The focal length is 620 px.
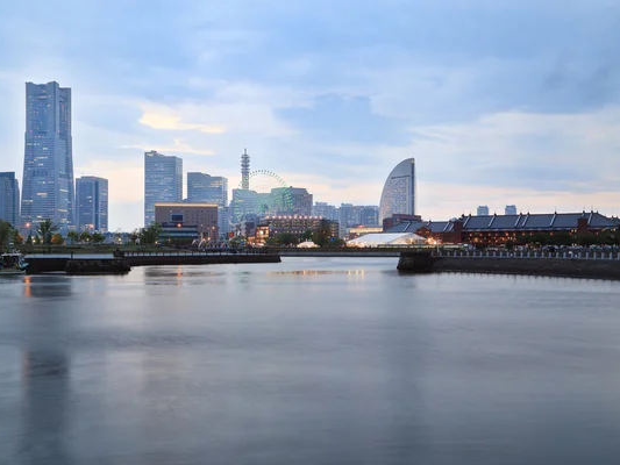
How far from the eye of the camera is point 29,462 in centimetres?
1431

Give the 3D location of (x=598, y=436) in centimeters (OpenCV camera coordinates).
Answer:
(750, 531, 1600)

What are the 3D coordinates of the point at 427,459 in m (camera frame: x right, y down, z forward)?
(2.75, 5.33, 14.46)

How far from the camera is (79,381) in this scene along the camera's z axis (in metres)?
22.4

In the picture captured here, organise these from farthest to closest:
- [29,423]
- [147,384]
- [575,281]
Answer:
[575,281] > [147,384] > [29,423]

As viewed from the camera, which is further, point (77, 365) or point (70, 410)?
point (77, 365)

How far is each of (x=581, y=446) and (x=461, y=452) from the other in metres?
3.04

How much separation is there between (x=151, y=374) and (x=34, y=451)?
8.60 meters

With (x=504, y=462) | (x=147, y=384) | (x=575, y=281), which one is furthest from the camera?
(x=575, y=281)

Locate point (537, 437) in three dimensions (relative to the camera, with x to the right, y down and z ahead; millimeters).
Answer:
(5866, 5282, 15851)

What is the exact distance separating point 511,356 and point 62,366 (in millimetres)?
18997

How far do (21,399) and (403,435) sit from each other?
1217 cm

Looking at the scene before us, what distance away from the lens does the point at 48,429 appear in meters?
16.8

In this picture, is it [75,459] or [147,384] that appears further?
[147,384]

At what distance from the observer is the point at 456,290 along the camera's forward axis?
64.2 m

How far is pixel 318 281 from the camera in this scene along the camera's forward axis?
78.6m

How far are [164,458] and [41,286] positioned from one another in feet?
196

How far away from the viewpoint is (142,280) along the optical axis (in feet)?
258

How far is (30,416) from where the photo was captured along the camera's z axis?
17.8 metres

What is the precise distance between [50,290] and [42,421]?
49533 millimetres

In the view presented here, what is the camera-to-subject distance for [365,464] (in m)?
14.0

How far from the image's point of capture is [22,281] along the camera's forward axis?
2977 inches

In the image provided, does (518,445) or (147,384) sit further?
(147,384)
